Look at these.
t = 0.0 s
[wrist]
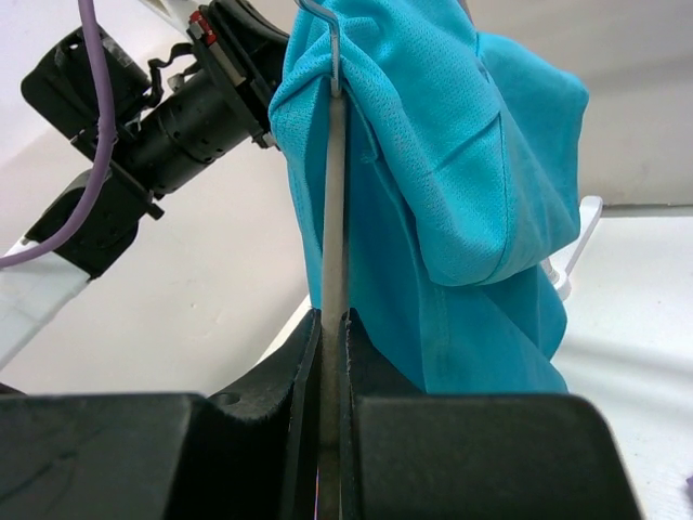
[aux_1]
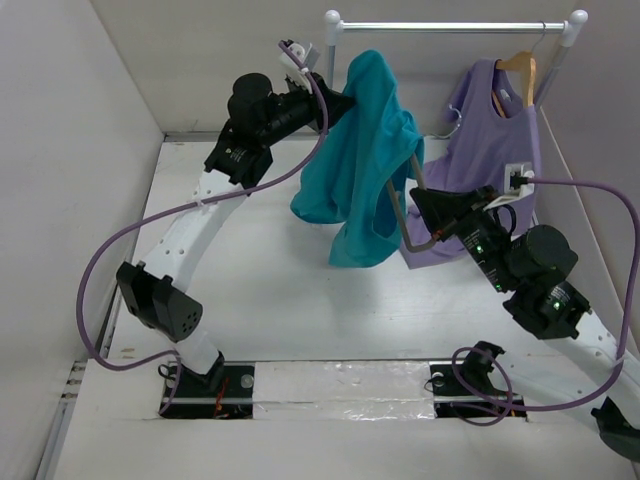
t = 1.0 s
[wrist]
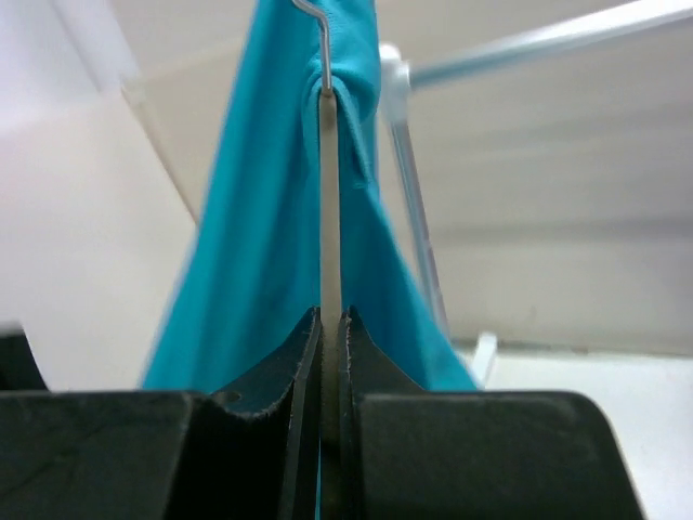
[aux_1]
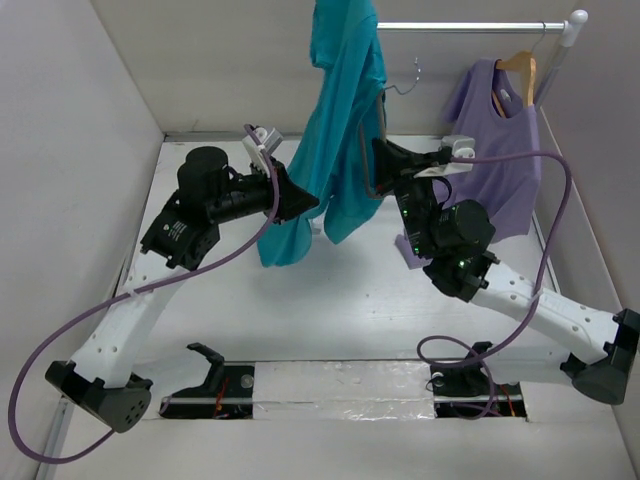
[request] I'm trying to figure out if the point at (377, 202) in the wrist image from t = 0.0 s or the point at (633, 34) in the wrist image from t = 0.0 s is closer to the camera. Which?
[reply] The point at (377, 202) in the wrist image from t = 0.0 s.
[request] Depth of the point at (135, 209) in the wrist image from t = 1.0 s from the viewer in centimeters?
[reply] 76.6 centimetres.
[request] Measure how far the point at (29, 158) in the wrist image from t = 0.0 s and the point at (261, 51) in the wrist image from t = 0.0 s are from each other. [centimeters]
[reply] 54.9 centimetres.
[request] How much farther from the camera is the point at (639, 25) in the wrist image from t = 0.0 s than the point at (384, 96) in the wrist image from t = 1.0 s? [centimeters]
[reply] 14.6 centimetres.
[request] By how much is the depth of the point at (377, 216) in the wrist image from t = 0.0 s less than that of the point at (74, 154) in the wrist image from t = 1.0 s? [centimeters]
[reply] 50.5 centimetres.
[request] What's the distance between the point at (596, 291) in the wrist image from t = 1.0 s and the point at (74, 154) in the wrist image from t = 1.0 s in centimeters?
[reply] 84.1 centimetres.
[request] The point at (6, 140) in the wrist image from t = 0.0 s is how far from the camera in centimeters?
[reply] 61.1 centimetres.
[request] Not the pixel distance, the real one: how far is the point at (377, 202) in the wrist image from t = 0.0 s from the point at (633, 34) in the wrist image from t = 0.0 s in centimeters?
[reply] 55.5 centimetres.
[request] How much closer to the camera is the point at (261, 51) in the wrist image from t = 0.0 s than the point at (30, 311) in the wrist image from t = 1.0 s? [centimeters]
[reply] 34.9 centimetres.
